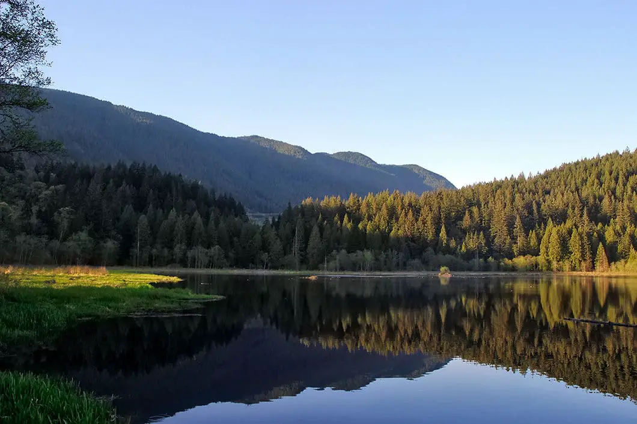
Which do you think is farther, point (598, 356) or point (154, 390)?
point (598, 356)

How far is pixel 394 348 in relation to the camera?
30.8 meters

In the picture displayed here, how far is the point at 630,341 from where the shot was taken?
31734 mm

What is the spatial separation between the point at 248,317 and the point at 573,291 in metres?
56.7

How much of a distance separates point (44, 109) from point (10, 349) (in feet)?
41.8

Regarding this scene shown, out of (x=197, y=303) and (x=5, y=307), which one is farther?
(x=197, y=303)

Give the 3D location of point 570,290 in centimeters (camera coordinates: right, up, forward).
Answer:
(4062, -1273, 7831)

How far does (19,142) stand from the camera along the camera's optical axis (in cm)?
2525

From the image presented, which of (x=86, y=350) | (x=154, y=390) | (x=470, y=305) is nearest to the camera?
(x=154, y=390)

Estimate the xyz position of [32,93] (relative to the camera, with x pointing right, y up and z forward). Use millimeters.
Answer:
(-15067, 6258, 25625)

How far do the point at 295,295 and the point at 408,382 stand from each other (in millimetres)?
46842

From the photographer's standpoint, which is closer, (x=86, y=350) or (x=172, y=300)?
(x=86, y=350)

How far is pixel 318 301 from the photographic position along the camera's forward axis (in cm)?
5994

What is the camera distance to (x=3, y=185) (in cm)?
4031

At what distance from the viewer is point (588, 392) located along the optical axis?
21406 mm

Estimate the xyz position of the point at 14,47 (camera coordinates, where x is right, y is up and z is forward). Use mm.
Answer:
(-15939, 8624, 25500)

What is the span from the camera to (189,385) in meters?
21.3

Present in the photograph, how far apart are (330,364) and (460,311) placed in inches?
1040

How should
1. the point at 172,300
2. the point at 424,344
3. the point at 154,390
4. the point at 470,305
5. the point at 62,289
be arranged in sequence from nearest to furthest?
the point at 154,390 < the point at 424,344 < the point at 62,289 < the point at 172,300 < the point at 470,305

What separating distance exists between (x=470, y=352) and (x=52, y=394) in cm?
2372

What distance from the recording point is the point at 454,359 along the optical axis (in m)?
27.9

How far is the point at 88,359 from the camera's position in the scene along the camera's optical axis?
23750 mm

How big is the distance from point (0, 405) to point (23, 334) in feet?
51.2
